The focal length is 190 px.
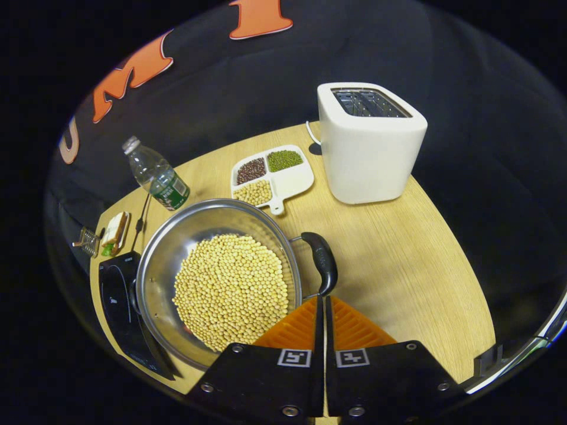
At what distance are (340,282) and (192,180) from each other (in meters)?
0.432

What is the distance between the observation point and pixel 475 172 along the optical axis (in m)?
0.338

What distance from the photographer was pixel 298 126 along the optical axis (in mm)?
483

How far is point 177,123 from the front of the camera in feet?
1.436

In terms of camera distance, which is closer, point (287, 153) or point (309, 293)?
point (309, 293)

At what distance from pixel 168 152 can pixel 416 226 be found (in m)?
0.701

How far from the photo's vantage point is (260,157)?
15.66 inches

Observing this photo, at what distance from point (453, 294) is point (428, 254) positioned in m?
0.081

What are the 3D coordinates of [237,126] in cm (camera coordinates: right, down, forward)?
(-14.9, -28.8, 50.2)

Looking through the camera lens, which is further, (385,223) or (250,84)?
(250,84)

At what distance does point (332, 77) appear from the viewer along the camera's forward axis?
381 mm

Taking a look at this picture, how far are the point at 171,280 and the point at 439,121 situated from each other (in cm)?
82.2

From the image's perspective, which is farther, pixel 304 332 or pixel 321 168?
pixel 321 168

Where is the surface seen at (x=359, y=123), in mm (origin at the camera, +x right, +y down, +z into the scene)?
(71, -103, 159)

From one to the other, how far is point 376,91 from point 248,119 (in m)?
0.375

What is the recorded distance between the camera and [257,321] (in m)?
0.200

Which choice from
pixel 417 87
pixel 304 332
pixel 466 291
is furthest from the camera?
pixel 417 87

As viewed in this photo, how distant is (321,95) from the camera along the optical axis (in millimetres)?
219

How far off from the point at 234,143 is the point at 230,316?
0.489 meters

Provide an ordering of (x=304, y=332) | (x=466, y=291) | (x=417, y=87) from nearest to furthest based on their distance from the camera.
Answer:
(x=304, y=332)
(x=466, y=291)
(x=417, y=87)

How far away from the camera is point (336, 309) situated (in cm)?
11.0

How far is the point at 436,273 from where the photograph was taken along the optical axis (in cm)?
17.8

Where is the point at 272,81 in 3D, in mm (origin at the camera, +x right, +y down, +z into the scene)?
(-54, -399, 392)
